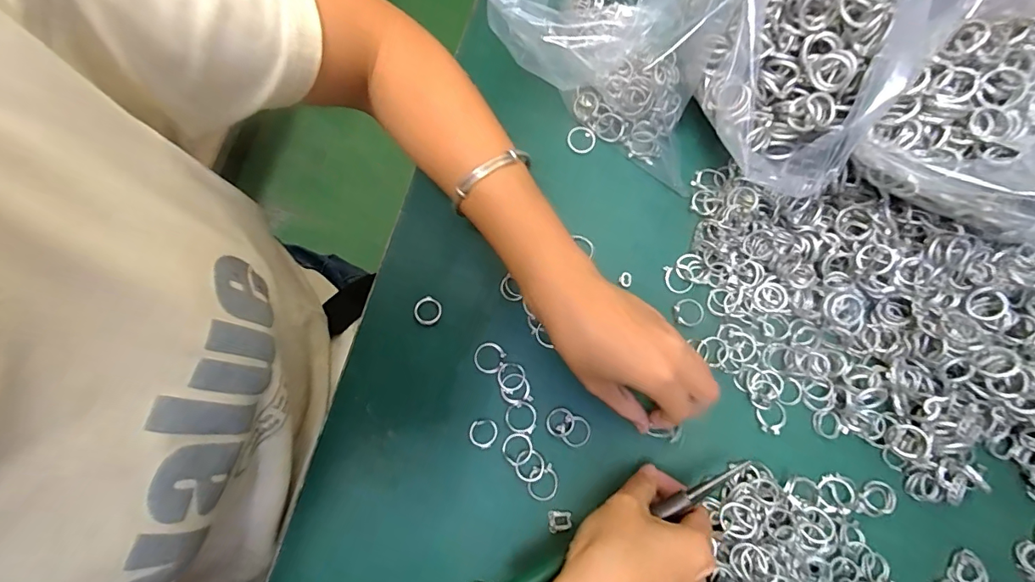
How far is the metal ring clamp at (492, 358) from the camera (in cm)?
34.9
